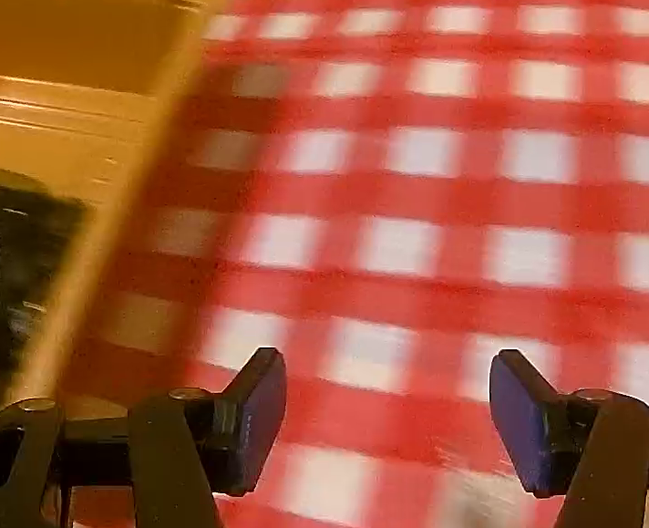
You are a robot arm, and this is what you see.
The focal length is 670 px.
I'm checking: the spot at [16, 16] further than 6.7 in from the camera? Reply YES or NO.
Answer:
YES
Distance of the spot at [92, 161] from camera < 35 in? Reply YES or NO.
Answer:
YES
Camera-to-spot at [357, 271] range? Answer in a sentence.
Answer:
In camera coordinates, the spot at [357, 271] has a depth of 11.3 in.
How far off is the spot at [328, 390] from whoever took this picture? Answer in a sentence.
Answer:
Measured from the camera, the spot at [328, 390] is 10.2 in away.
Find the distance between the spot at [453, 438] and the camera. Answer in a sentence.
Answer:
The camera is separated from the spot at [453, 438] by 9.2 in.
